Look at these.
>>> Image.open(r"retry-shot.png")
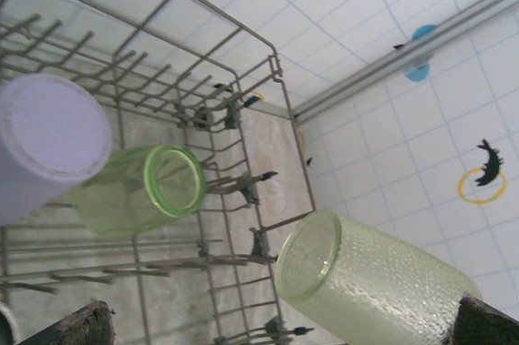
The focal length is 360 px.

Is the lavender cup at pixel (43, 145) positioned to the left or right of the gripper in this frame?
left
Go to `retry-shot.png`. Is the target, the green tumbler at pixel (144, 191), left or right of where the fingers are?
left
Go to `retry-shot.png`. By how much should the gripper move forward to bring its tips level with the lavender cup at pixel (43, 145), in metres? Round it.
0.10 m
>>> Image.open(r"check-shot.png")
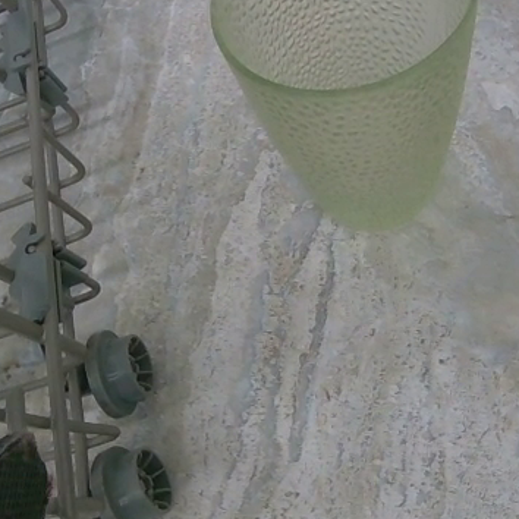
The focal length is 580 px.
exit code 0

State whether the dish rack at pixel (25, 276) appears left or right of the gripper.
left
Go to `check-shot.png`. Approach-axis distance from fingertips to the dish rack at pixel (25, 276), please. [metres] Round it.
0.09 m
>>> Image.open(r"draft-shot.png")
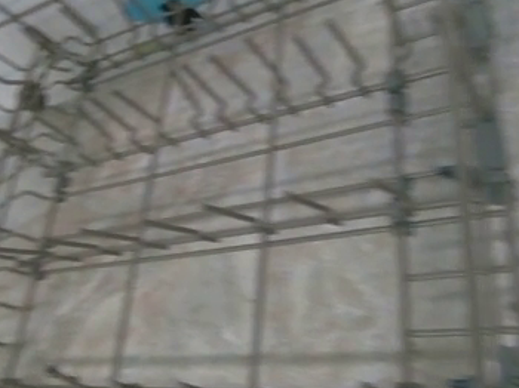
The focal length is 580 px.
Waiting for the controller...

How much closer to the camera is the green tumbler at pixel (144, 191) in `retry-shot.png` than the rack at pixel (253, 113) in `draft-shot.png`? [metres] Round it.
0.19 m
